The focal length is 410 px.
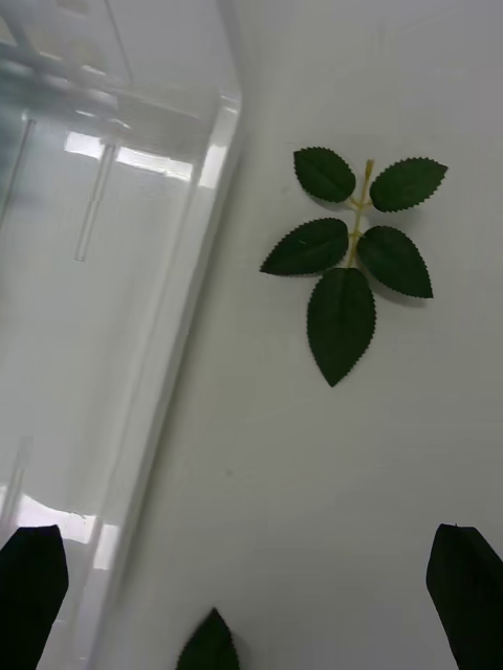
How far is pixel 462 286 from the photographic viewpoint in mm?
282

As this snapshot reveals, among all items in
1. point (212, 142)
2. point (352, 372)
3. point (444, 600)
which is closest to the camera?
point (444, 600)

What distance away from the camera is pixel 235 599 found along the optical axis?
0.268 metres

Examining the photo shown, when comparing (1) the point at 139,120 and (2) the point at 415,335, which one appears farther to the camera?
(2) the point at 415,335

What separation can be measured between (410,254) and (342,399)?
0.344ft

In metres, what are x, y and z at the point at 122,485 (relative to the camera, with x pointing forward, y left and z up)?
(0.255, 0.079, -0.094)

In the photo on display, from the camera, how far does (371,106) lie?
0.275 metres

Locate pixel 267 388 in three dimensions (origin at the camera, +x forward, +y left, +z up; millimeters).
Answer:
(269, -12, -35)

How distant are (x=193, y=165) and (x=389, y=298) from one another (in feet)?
0.506

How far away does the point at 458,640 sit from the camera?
0.091 metres

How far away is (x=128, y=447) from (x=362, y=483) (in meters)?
0.155

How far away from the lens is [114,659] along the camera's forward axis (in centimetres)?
26.1

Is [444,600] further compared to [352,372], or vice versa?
[352,372]

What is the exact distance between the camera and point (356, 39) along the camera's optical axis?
0.273 m

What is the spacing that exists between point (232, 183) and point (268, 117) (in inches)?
1.98

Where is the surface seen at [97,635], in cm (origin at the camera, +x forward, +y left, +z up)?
(26.0, 9.7, -19.3)

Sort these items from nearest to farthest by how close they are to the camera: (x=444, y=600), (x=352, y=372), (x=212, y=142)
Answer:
(x=444, y=600) < (x=212, y=142) < (x=352, y=372)

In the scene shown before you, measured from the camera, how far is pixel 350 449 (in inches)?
10.82

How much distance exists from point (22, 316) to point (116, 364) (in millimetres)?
62

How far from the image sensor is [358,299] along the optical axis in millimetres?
269

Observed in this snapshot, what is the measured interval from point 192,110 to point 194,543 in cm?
27.4

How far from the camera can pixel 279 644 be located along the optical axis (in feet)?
0.889
